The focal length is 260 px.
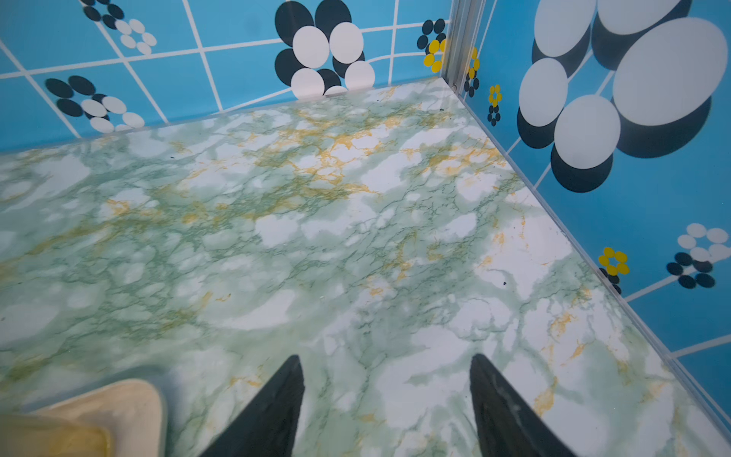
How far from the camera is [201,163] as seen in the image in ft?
1.101

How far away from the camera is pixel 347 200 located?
1.014 feet

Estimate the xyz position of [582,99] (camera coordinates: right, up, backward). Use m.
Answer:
(0.227, 0.133, -0.297)

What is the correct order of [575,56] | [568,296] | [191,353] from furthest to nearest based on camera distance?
1. [575,56]
2. [568,296]
3. [191,353]

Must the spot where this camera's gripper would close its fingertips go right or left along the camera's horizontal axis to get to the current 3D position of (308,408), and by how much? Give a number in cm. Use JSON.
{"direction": "left", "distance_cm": 6.0}

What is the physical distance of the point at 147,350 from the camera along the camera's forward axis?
0.718 ft

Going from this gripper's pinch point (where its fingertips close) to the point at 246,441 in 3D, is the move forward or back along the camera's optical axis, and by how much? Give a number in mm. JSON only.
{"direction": "back", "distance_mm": 38}

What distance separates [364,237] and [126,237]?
0.847 feet

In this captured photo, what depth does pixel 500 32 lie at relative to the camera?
38.4 cm

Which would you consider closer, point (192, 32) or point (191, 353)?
point (191, 353)

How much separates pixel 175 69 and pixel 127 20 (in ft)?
0.198

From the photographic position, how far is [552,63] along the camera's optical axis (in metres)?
0.320

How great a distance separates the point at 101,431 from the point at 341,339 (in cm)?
18.0

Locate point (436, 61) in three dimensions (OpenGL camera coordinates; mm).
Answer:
(94, 280, -479)

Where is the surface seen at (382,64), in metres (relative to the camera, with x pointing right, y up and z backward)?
(-0.007, 0.260, -0.453)

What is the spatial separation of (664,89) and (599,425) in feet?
0.905

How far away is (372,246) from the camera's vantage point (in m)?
0.276

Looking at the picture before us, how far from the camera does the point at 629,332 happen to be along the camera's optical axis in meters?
0.234

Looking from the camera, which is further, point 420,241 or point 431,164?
point 431,164

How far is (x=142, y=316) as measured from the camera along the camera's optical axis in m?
0.234

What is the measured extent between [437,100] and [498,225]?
0.236 m

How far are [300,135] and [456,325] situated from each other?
311 millimetres

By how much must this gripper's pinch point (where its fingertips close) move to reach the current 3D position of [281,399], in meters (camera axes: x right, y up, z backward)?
(-0.029, 0.003, 0.022)

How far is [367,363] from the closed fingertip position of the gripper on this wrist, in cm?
13.8

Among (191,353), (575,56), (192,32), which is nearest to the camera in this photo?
(191,353)

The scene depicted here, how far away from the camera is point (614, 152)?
27.8 cm
